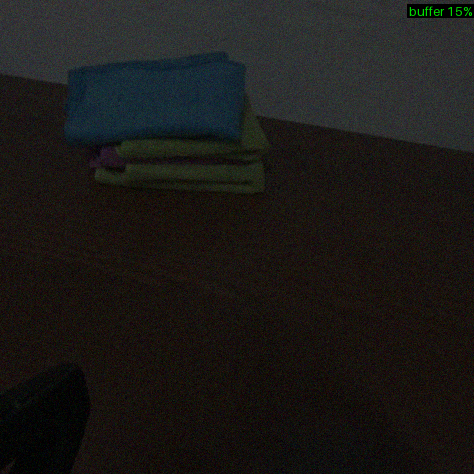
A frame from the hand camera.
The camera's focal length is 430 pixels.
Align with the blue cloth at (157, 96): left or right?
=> My answer: left.
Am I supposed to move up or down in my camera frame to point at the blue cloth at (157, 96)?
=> It has to go up to point at the blue cloth at (157, 96).
